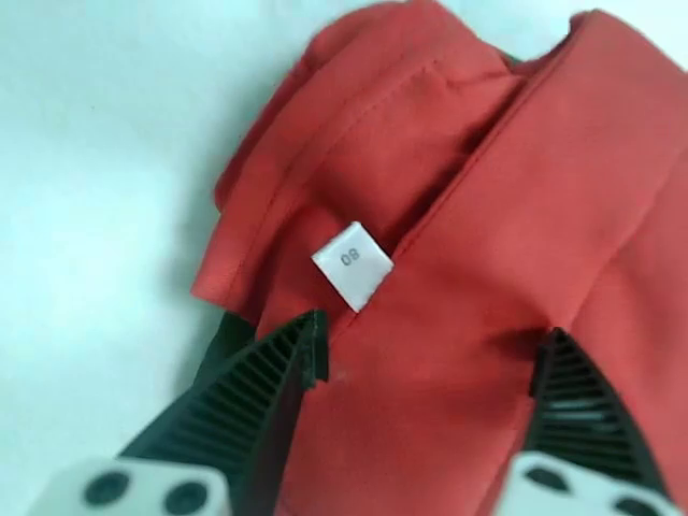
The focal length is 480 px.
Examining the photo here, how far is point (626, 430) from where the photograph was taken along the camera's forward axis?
3.37 inches

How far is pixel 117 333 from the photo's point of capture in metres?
0.18

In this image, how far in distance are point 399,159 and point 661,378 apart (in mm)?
87

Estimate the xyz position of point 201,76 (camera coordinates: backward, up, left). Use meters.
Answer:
(-0.161, 0.060, 0.050)

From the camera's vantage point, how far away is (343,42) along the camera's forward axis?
12.8 centimetres

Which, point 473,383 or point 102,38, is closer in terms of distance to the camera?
point 473,383

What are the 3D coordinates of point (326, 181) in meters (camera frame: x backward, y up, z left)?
(-0.130, 0.021, 0.008)

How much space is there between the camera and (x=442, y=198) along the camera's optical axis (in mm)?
118

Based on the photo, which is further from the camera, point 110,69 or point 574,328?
point 110,69

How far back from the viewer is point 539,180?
0.395 ft

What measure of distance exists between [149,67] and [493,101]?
11.0cm

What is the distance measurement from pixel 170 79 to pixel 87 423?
0.13 m

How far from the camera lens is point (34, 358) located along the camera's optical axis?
0.577 ft

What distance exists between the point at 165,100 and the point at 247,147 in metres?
0.04

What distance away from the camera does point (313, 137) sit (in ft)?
0.42

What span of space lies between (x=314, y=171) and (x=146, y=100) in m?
0.07

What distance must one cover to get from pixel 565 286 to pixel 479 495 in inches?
2.15

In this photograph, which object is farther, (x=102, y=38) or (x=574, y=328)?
(x=102, y=38)

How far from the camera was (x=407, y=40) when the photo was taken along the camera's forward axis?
12.1 cm

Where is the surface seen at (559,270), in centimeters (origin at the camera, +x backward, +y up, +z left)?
(-11.9, -0.3, -5.0)

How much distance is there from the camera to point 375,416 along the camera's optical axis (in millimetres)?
121
